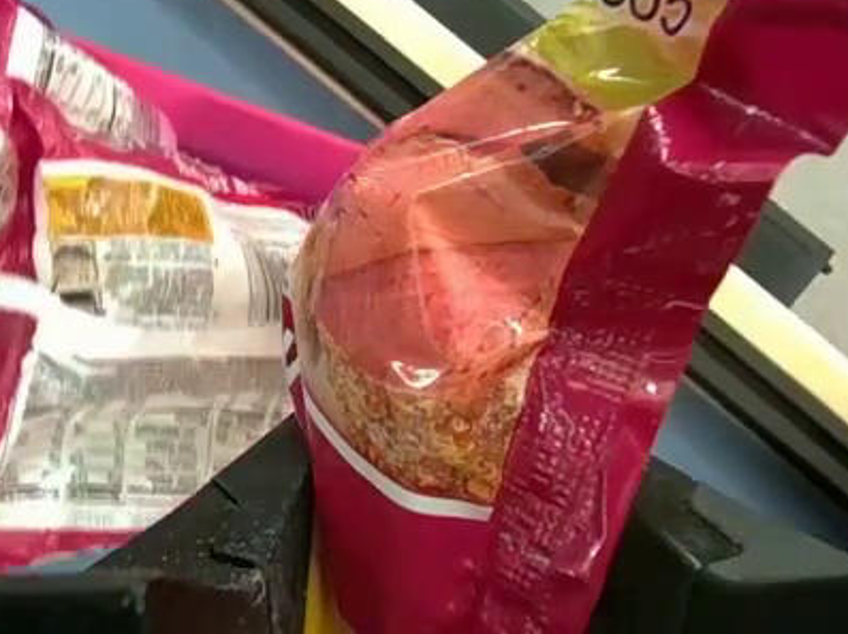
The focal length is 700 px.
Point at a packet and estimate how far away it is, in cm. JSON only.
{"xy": [535, 223], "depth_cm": 7.2}
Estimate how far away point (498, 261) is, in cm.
7.3
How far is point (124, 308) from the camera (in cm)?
15.6
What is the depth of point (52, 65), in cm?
17.4
